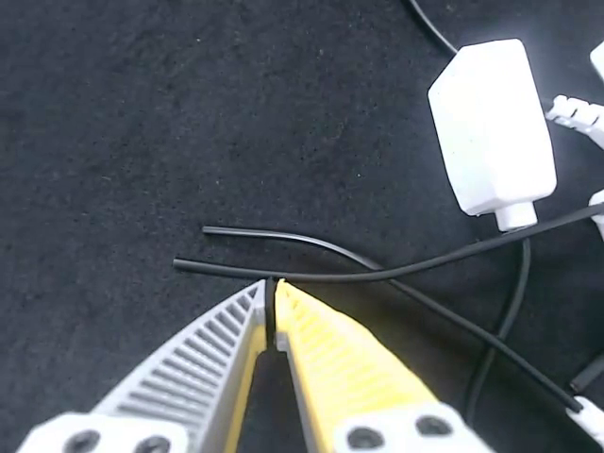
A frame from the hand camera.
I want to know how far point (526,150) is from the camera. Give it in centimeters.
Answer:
12.4 centimetres or so.
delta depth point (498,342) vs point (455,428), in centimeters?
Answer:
The gap is 6.5 centimetres.
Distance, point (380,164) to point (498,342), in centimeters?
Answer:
Just about 6.9 centimetres.
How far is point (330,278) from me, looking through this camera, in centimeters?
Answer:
It's about 14.0 centimetres away.
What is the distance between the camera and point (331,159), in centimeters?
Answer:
I'd say 14.9 centimetres.
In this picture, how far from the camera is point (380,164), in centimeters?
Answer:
I'd say 15.0 centimetres.
